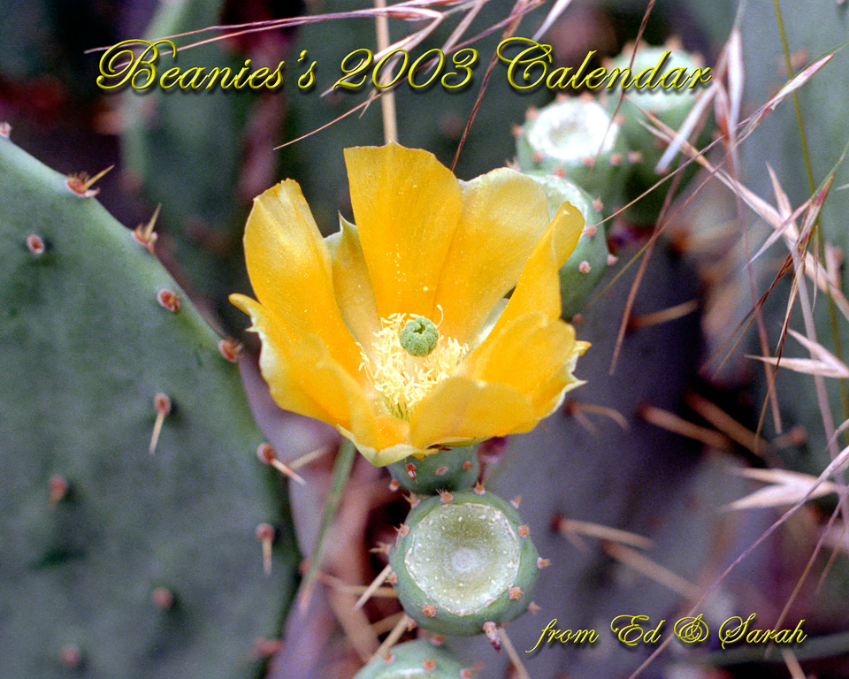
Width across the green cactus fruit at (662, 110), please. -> 23 mm.
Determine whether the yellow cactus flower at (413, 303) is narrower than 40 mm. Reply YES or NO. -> NO.
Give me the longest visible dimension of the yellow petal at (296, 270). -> 37 mm.
